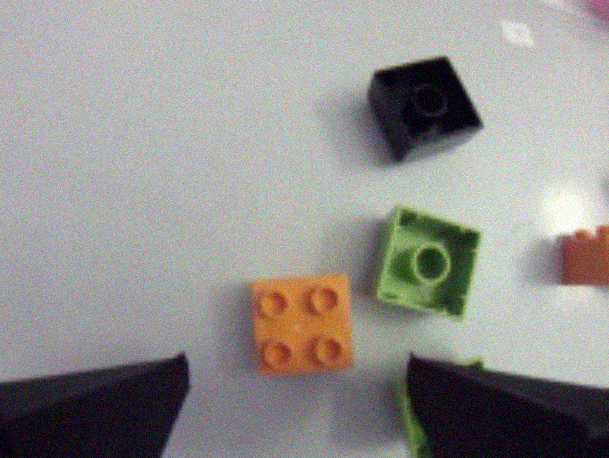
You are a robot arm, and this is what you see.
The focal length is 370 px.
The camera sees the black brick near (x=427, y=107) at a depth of 5 inches.
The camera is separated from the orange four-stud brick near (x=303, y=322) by 5 inches.
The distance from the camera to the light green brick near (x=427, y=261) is 5 inches.
